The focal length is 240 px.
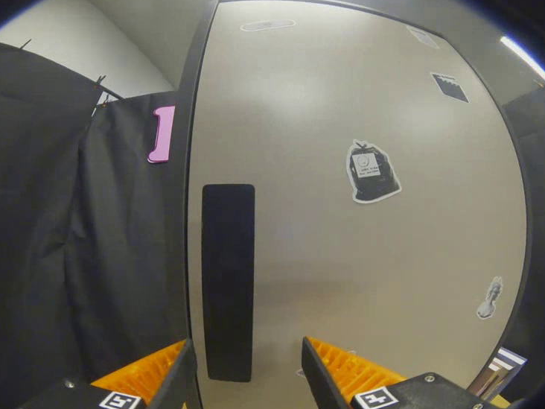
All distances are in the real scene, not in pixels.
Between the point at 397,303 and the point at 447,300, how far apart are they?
2.32 inches

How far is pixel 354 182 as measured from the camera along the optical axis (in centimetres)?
17.6

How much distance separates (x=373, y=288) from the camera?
0.163 meters

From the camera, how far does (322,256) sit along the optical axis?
16.6 centimetres

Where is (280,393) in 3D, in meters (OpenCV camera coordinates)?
(0.011, 0.178, 0.144)

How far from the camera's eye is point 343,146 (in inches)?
7.08

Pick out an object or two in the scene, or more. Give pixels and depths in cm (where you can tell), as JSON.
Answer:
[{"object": "cabinet door", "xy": [365, 258], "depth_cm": 16.7}, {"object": "tied black bag", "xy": [371, 173], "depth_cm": 17.7}, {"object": "dark square sticker", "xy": [450, 86]}, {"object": "smaller pale sticker", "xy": [489, 298]}]

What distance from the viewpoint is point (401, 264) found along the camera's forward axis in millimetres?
166

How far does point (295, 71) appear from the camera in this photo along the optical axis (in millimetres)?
191

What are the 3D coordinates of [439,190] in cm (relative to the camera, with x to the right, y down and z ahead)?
(14.5, -2.0, 17.7)

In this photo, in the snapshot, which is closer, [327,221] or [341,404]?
[341,404]

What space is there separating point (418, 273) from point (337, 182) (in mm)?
107

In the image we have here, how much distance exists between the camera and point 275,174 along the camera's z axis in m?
0.175

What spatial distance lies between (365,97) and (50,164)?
998mm

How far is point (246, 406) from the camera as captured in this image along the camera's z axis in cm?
14.0

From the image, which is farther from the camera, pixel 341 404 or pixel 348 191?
pixel 348 191

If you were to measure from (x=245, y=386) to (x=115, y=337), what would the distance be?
2.488ft
